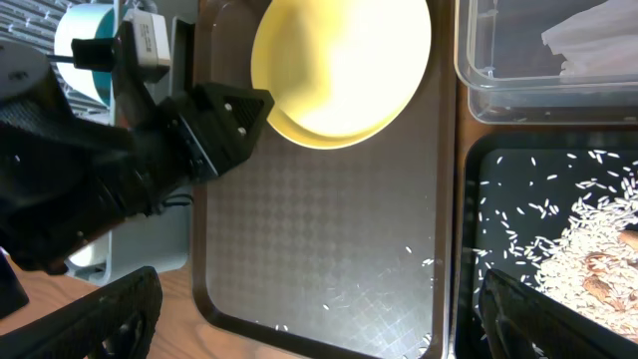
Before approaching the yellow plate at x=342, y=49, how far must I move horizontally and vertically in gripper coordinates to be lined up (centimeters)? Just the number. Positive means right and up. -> (2.4, 5.4)
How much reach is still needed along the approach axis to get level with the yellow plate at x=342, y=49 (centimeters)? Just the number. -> 27.4
